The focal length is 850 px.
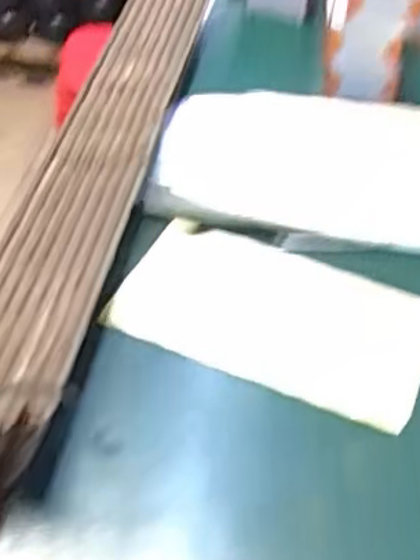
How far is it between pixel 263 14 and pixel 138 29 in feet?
0.89

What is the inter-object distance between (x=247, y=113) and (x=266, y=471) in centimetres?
49.6

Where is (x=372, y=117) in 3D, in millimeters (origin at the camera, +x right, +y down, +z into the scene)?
(209, -209, 1071)

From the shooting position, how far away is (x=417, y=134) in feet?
3.51

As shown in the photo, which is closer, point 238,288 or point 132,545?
point 132,545

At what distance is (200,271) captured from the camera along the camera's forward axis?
907 millimetres

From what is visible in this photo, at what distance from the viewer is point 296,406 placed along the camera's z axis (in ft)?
2.60

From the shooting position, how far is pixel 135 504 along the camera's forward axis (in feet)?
2.43

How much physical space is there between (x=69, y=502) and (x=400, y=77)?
2.257 feet

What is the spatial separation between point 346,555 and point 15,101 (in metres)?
1.76

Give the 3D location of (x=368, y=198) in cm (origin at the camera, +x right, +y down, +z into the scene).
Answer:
(21.0, -10.8, 111.6)

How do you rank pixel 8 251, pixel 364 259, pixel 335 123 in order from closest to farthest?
pixel 8 251 → pixel 364 259 → pixel 335 123

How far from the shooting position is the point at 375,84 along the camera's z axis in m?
1.10

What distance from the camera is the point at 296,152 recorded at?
1099 mm

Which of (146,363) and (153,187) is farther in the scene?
(153,187)

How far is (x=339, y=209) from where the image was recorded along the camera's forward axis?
1.12 metres

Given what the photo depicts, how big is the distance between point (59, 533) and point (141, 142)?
0.42m

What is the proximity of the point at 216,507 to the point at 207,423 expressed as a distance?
7.3 centimetres

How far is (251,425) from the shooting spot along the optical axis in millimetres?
777

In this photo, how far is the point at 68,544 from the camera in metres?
0.72

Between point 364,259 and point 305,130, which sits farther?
point 305,130

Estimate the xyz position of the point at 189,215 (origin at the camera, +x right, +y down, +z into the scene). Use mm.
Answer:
(-23, -72, 945)

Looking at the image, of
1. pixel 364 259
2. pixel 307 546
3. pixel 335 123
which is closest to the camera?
pixel 307 546
